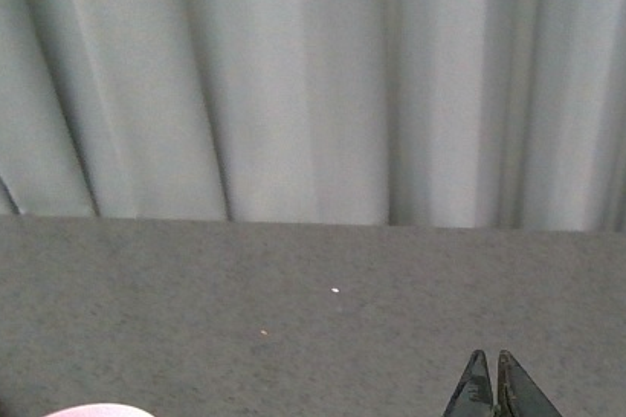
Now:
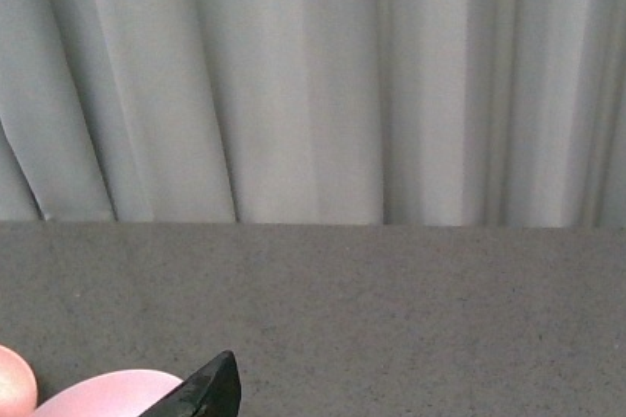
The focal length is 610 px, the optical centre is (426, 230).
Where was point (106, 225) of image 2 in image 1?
[85, 221]
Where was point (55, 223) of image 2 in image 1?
[31, 219]
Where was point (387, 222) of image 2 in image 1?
[392, 222]
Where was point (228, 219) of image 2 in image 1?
[218, 216]
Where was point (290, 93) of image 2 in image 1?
[287, 81]
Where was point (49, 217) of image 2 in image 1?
[24, 212]
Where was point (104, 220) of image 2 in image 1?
[84, 216]
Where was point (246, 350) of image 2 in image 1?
[233, 372]
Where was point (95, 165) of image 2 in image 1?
[73, 157]
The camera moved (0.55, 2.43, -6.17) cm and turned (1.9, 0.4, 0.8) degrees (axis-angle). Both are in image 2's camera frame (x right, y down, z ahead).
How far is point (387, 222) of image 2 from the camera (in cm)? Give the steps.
Match in image 1: (392, 222)
Lens distortion: small
Corrected for the turn = (392, 222) rotated by (-1.9, -0.4, -0.8) degrees = (388, 243)
Shift in y = 243 - 222 = 21 px
Pixels from centre = 243 - 230 = 13 px
Depth = (focal length * move down - pixels from centre * move ahead) / shift = (610 * 2.43 - 13 * (-6.17)) / 21 = (1482.3 - (-80.21)) / 21 = 1562.51 / 21 = 74.4 cm
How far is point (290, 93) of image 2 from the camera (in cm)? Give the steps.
Match in image 1: (287, 81)
Lens distortion: small
Corrected for the turn = (287, 81) rotated by (-1.9, -0.4, -0.8) degrees = (282, 104)
Shift in y = 104 - 93 = 11 px
Pixels from centre = 104 - 230 = -126 px
Depth = (focal length * move down - pixels from centre * move ahead) / shift = (610 * 2.43 - (-126) * (-6.17)) / 11 = (1482.3 - 777.42) / 11 = 704.88 / 11 = 64.1 cm
